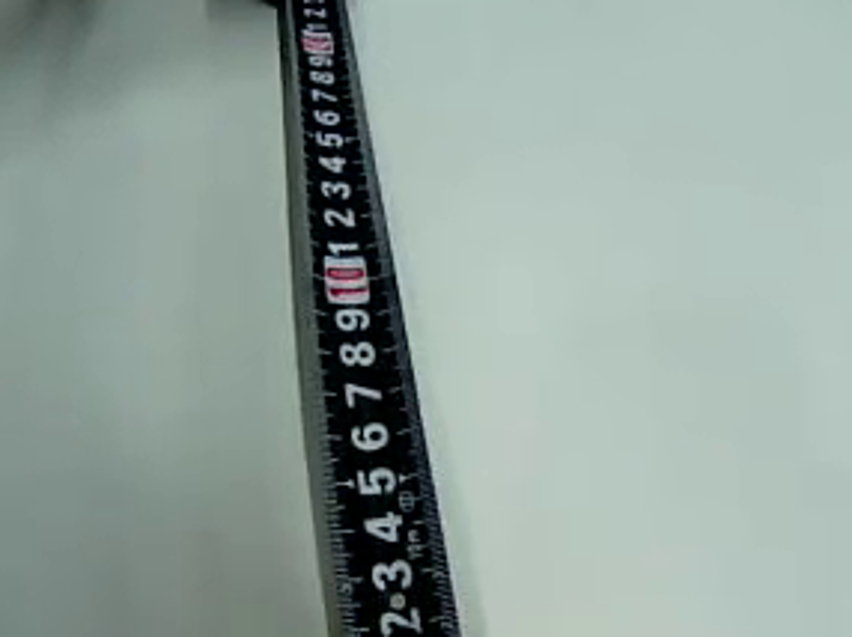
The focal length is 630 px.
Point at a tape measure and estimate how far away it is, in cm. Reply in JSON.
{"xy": [394, 611], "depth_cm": 11.7}
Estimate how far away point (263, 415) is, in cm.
14.9
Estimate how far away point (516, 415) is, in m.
0.148
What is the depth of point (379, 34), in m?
0.203
